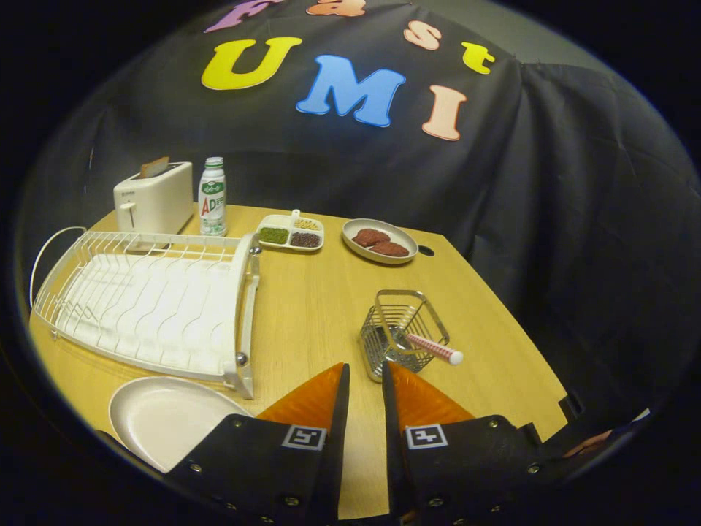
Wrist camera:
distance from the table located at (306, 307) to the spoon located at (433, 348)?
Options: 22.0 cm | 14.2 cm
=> 22.0 cm
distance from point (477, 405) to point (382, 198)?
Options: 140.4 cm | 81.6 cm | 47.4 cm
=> 81.6 cm
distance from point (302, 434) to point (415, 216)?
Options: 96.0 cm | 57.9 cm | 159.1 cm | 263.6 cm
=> 96.0 cm
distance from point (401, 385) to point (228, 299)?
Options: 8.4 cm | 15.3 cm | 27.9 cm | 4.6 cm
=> 15.3 cm
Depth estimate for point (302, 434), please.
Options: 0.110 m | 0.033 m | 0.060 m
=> 0.060 m
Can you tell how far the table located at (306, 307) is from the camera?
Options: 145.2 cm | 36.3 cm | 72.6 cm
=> 36.3 cm
